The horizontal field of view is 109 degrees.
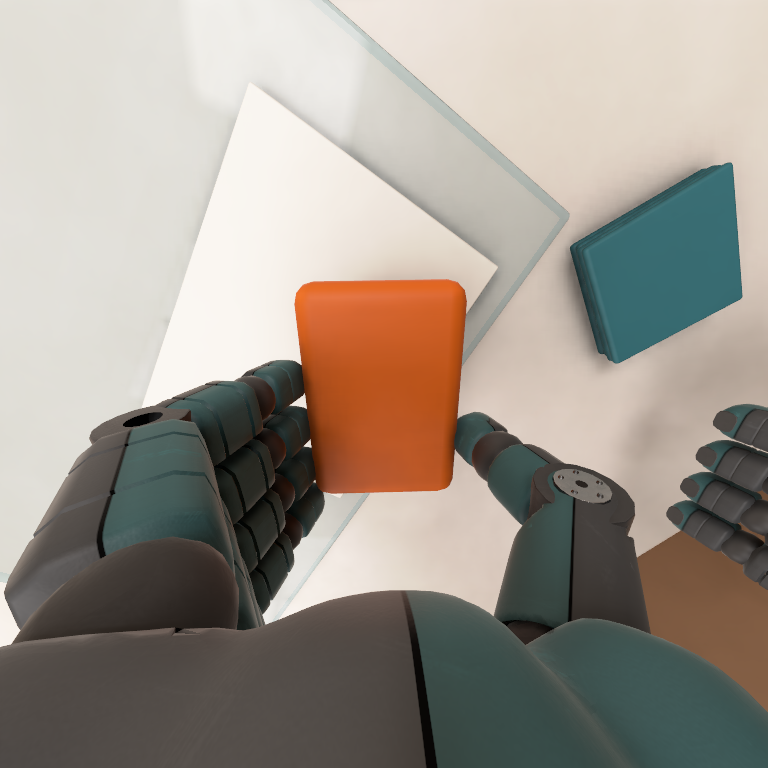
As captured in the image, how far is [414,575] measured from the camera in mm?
338

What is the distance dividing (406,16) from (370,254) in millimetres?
128

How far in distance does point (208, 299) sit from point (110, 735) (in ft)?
0.727

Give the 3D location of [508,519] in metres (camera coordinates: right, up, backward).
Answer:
(0.143, -0.156, -0.312)

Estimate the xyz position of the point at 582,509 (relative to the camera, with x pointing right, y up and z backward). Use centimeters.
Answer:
(6.7, -4.2, -9.1)

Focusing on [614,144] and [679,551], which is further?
[679,551]

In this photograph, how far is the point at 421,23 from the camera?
15.9 cm

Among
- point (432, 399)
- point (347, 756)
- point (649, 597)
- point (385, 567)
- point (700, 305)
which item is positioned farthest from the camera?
point (649, 597)

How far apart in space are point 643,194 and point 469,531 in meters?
0.343

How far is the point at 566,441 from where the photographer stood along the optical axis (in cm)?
27.6

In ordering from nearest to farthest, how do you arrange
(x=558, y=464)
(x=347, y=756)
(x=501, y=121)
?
(x=347, y=756), (x=558, y=464), (x=501, y=121)

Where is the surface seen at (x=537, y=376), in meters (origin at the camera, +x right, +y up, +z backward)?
(0.140, 0.007, -0.247)

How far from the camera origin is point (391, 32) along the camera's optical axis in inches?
6.26

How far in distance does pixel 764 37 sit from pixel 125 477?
1.286ft

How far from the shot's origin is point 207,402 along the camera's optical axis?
0.318 ft

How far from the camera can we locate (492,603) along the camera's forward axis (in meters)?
0.369

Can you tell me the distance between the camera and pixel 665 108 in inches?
7.09

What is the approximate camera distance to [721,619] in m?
1.173

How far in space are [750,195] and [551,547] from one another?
317 millimetres

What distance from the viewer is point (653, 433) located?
27.9cm

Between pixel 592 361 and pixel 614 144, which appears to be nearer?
pixel 614 144

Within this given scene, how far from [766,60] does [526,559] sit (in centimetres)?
34.2

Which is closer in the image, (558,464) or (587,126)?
(558,464)
